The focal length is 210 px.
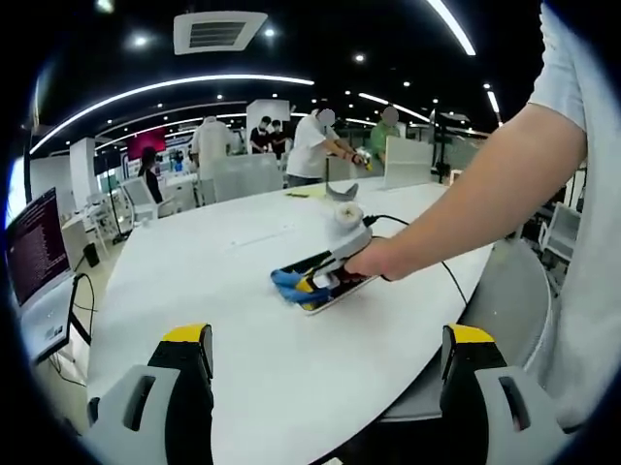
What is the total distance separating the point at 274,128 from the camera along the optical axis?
3772 millimetres

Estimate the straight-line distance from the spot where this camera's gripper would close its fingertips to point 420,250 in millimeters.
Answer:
193

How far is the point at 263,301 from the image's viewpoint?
1.306ft

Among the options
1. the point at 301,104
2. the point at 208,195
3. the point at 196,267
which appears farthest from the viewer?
the point at 301,104

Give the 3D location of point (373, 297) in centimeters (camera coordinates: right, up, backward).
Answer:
(10.4, -12.6, -40.9)

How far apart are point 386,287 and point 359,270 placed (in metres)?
0.152

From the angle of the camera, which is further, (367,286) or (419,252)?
(367,286)

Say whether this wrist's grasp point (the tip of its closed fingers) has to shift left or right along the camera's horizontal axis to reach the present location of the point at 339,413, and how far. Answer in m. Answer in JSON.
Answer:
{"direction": "right", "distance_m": 0.024}

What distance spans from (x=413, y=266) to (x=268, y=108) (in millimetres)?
6503

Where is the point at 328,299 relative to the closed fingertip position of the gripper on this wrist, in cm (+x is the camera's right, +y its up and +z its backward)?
(1.3, -7.4, -27.6)

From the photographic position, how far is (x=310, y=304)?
0.387m

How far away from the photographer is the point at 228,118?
5.259 meters

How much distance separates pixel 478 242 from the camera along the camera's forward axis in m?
0.206

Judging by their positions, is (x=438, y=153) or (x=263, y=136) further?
(x=263, y=136)

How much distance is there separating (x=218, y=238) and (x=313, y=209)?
43.7cm

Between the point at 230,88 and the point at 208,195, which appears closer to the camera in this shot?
the point at 208,195

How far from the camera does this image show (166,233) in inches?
27.64

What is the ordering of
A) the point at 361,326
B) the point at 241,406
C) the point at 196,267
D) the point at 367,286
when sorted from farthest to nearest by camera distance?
the point at 196,267, the point at 367,286, the point at 361,326, the point at 241,406

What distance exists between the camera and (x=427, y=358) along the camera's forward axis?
0.863ft

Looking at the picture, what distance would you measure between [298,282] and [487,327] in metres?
0.416

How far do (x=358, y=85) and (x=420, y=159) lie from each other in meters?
4.284

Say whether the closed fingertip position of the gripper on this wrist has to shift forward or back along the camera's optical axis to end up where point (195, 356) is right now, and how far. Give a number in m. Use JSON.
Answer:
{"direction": "back", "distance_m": 0.056}

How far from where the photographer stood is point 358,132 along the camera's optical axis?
528.9 cm

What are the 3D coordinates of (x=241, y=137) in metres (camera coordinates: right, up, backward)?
(-2.457, 3.017, -5.313)

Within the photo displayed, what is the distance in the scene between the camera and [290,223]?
0.780 metres

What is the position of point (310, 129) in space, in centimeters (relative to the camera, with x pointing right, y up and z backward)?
(-11.1, 91.9, -157.8)

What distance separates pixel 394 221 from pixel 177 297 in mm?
791
